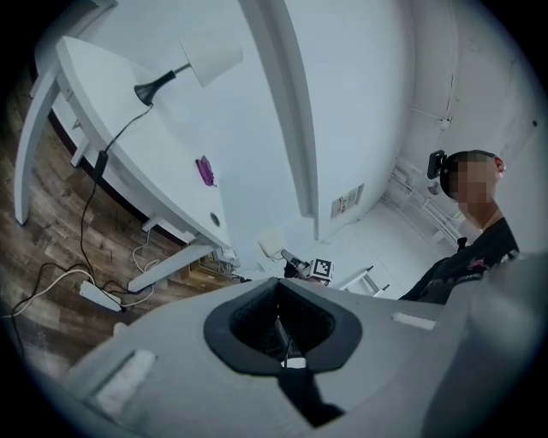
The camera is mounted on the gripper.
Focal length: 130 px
**How far is the point at (275, 117) from where the picture was taken (inches)? Roughly is fine.**
29 inches

**need distance the point at (353, 245) to the point at (273, 239)
Give it in inches. Roughly is fine.**
76 inches

**How far away does the point at (337, 236) sit from the point where this was shot (inches)? Roughly is fine.**
80 inches

**Range to the point at (244, 191) (inches)? Roughly is fine.**
40 inches

**Please determine how far apart the point at (211, 267) and the point at (275, 117) are. Give it in inches. Roughly is fine.**
51 inches

**Where along the depth axis is the point at (211, 267), counting from the camera (inches)? Roughly is fine.**
41 inches

